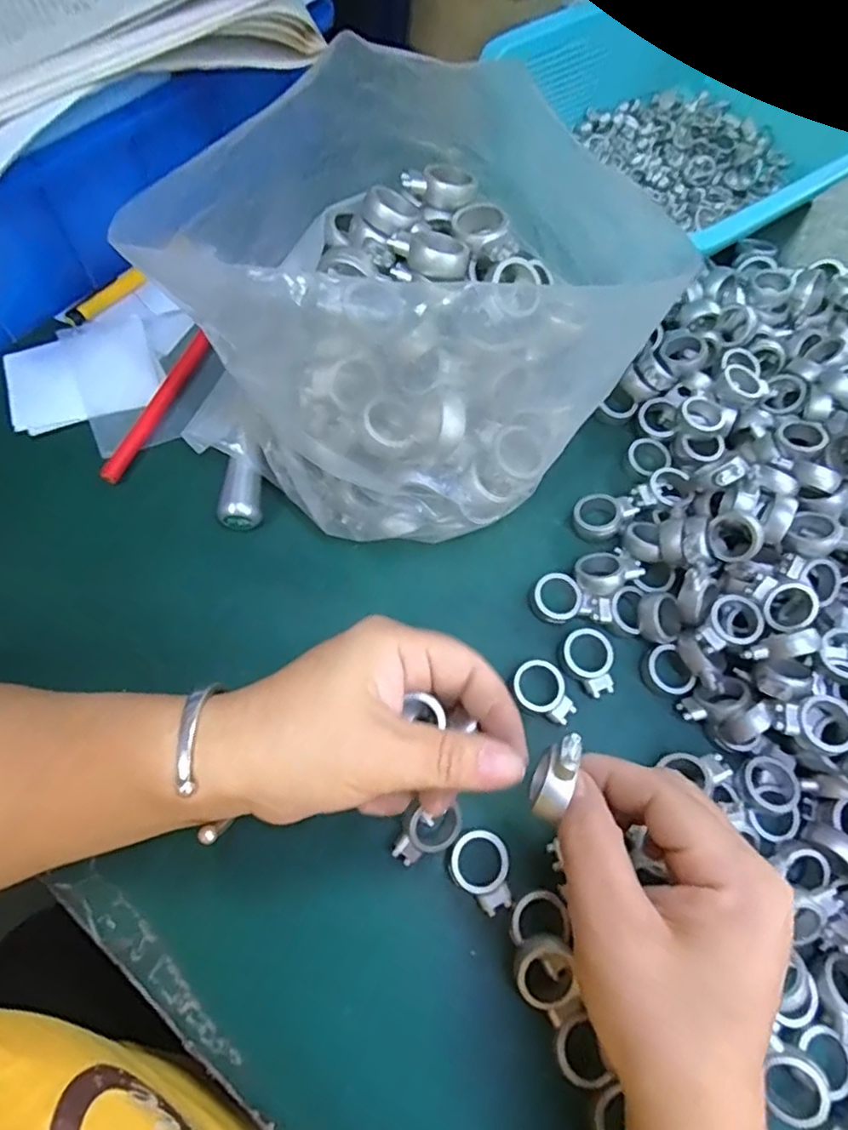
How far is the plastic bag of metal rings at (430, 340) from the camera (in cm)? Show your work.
Edge pixels: (185, 440), (538, 88)
Physical size ~ 23.0 cm
Size in the image = sqrt((538 - 185)**2 + (440 - 88)**2) = 499 px
Focal length ~ 620 px
Depth = focal length * physical size / size in the image = 620 * 23.0 / 499 = 28.6 cm
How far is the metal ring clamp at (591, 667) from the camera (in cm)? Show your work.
Edge pixels: (589, 627), (589, 696)
Physical size ~ 3.5 cm
Size in the image = 696 - 627 = 69 px
Depth = focal length * physical size / size in the image = 620 * 3.5 / 69 = 31.4 cm
